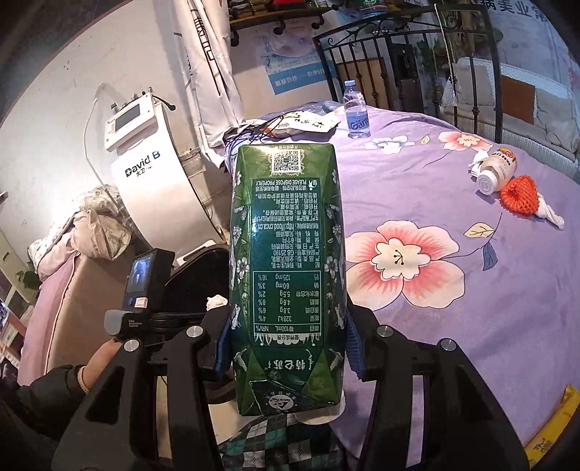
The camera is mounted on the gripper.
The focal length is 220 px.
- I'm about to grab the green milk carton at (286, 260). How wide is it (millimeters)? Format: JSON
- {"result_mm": 46}
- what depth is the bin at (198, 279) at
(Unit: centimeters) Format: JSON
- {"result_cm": 46.3}
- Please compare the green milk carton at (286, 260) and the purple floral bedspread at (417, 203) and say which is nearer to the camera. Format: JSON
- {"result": "green milk carton"}
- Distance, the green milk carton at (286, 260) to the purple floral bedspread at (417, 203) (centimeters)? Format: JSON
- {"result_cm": 30.4}
